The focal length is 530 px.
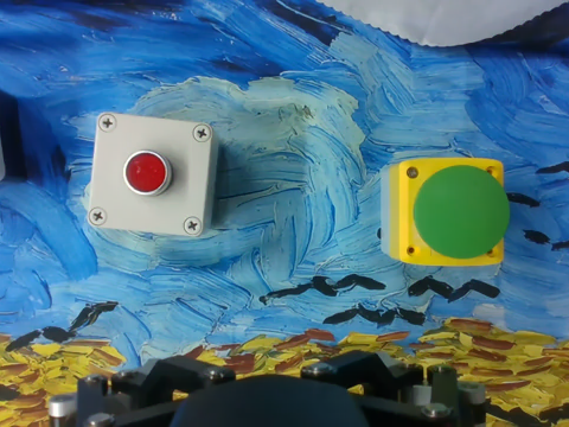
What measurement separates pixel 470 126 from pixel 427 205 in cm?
11.9

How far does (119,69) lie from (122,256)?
14.7 cm

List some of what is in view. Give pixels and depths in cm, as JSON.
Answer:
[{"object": "green cap", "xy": [458, 210], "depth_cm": 34.4}, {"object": "red cap", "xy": [152, 174], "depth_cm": 32.7}]

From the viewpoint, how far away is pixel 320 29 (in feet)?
1.39

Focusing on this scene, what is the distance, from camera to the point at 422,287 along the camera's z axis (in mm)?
428

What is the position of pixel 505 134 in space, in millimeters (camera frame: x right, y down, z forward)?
(176, -63, 430)

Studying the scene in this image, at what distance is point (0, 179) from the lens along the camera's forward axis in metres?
0.38

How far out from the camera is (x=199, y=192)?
340 millimetres

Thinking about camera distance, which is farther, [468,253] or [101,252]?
[101,252]

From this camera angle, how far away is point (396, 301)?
1.396ft

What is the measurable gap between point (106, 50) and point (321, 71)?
0.557ft

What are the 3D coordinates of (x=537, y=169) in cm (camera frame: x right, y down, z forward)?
(20.2, -3.5, 43.1)

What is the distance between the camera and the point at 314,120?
0.42 metres

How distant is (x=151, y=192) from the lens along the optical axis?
12.88 inches

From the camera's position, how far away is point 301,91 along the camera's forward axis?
423 millimetres

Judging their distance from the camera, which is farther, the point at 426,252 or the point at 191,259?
the point at 191,259

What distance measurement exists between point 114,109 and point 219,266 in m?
0.15
